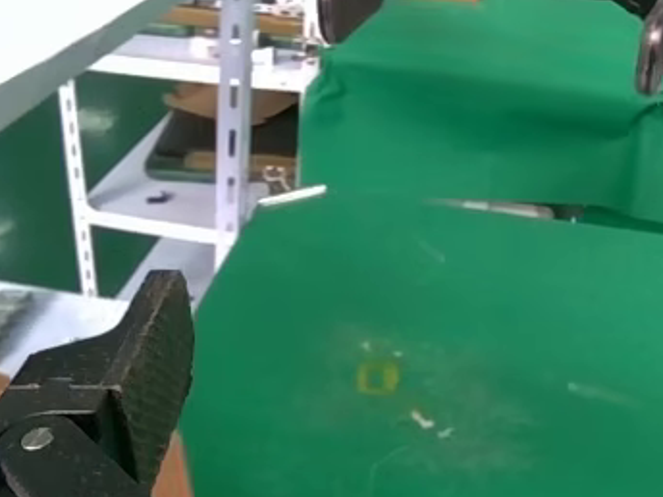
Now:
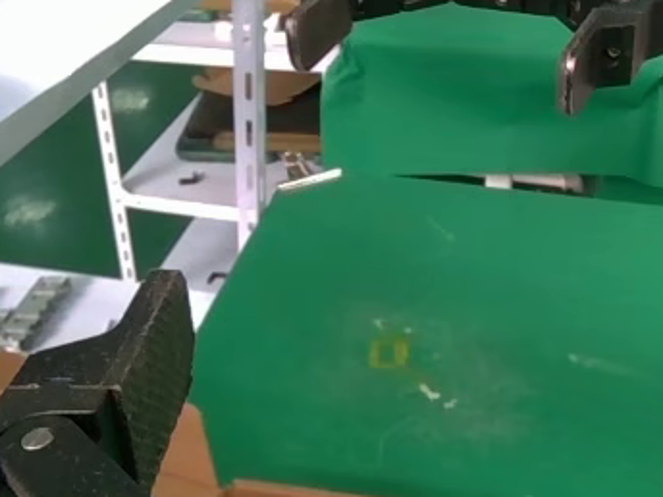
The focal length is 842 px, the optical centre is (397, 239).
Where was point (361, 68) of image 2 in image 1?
[342, 87]
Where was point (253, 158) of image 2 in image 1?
[235, 170]
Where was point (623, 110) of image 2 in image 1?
[607, 140]
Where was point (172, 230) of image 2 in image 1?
[137, 250]
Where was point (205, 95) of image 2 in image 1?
[176, 113]
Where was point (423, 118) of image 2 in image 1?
[403, 141]
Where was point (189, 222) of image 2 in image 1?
[156, 242]
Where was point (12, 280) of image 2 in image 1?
out of view
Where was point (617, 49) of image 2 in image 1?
out of view
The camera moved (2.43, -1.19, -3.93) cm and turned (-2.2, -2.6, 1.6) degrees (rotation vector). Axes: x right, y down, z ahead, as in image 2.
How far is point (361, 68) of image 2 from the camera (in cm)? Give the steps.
In image 1: (342, 87)
Lens distortion: small
Corrected for the turn = (342, 87) rotated by (2.2, 2.6, -1.6) degrees = (375, 55)
Disparity in x = 375 - 361 = 14 px
Pixels from centre = 375 - 397 = -22 px
Depth = (focal length × move right - pixels from centre × move ahead) / disparity = (842 × 2.43 - (-22) × (-3.93)) / 14 = (2046.06 - 86.46) / 14 = 1959.6 / 14 = 140.0 cm
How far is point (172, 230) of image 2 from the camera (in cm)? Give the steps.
In image 1: (137, 250)
Lens distortion: small
Corrected for the turn = (137, 250) rotated by (2.2, 2.6, -1.6) degrees = (178, 224)
Disparity in x = 178 - 172 = 6 px, too small to triangulate
Estimated depth ≈ 215.3 cm
